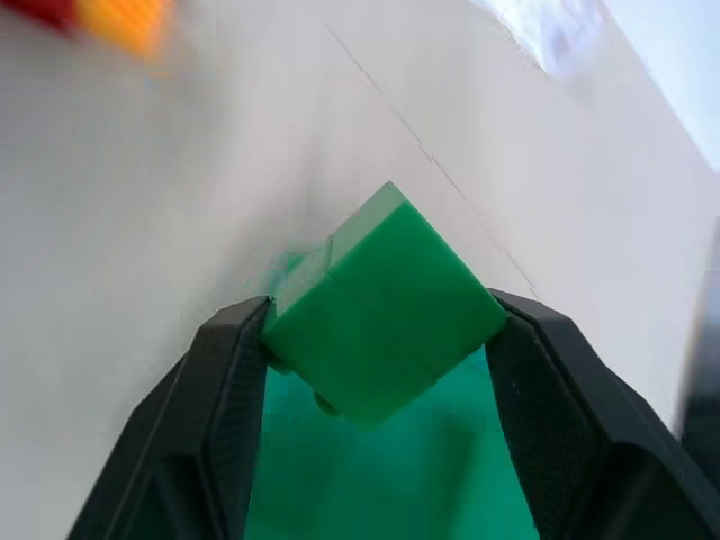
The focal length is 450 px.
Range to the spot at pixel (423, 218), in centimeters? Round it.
Estimated at 8cm.
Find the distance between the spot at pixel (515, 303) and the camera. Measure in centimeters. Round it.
Roughly 9cm from the viewpoint.
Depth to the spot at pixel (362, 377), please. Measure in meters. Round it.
About 0.09m from the camera.
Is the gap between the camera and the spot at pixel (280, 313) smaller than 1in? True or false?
false
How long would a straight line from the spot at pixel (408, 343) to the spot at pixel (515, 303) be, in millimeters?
The distance is about 23mm.
